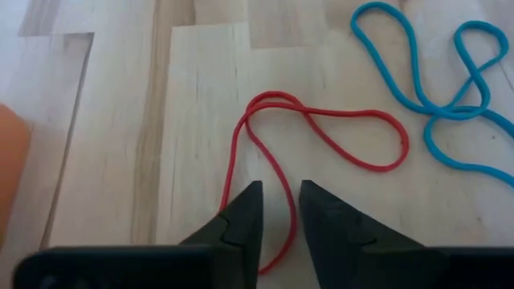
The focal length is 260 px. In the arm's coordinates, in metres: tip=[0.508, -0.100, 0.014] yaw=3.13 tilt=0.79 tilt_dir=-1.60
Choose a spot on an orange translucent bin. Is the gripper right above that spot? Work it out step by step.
Orange translucent bin: pixel (14, 132)
Spot straight below the gripper: (283, 192)
Gap right in the picture ≈ -0.116 m
Gap up in the picture ≈ 0.025 m
Picture right, in the arm's axes = (cos(yaw), sin(yaw)) = (cos(3.13), sin(3.13)) = (-1.000, 0.012)
Picture up, in the arm's axes = (-sin(yaw), cos(yaw)) = (-0.012, -1.000)
Move = gap right × picture right + gap up × picture up = -0.116 × (-1.000, 0.012) + 0.025 × (-0.012, -1.000) = (0.116, -0.026) m
Goal = tip + move = (0.508, -0.100) + (0.116, -0.026) = (0.624, -0.126) m
Distance to move = √(0.116² + (-0.026)²) = 0.119 m
Lined up (within 0.02 m)? 0.119 ≥ 0.02, so no
